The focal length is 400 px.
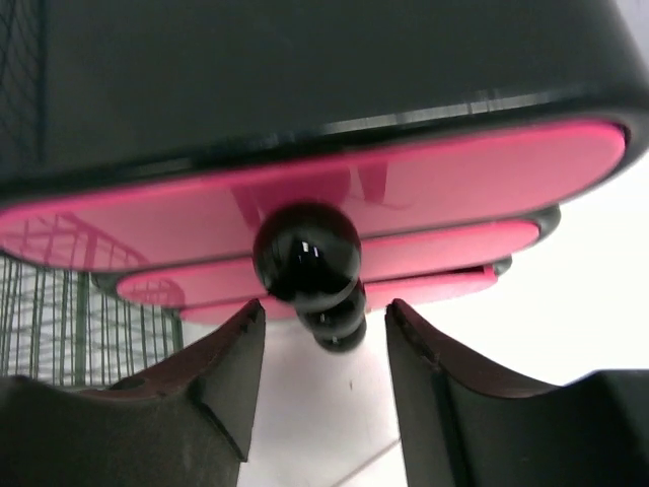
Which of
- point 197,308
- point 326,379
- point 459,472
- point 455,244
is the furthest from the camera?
point 326,379

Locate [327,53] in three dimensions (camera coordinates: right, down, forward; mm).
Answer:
(-1, -47, 98)

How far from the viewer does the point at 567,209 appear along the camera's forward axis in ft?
0.88

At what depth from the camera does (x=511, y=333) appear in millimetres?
244

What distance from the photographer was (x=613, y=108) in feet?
0.29

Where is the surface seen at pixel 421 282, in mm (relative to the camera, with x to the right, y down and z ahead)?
(49, 19, 212)

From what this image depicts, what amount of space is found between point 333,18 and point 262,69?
0.02 metres

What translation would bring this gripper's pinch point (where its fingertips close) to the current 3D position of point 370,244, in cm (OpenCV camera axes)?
(1.8, -2.4, 0.7)

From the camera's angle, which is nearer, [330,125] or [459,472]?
[459,472]

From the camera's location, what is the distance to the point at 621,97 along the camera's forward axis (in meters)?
0.09

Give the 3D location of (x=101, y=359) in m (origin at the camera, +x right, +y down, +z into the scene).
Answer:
(-0.148, 0.074, 0.257)

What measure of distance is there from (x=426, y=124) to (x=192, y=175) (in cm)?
5.6

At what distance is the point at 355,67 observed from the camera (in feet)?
0.31

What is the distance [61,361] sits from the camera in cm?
25.7

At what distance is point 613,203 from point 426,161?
0.23m

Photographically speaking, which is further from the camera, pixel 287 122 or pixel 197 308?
pixel 197 308

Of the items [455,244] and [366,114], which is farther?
[455,244]

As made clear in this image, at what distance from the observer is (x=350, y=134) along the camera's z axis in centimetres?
9.2

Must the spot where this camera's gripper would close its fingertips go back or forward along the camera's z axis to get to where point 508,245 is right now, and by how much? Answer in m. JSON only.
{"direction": "forward", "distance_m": 0.028}

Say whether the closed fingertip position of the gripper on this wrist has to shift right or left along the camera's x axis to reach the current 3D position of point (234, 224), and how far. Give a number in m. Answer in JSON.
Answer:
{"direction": "left", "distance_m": 0.027}

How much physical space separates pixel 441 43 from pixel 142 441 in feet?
0.33

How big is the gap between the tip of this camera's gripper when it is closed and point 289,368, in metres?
0.12

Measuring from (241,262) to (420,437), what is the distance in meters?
0.09

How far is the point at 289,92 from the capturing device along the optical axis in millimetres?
95

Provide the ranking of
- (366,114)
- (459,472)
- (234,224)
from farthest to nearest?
(234,224) → (366,114) → (459,472)

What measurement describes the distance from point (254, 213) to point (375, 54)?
0.05m

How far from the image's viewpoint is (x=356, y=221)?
0.13m
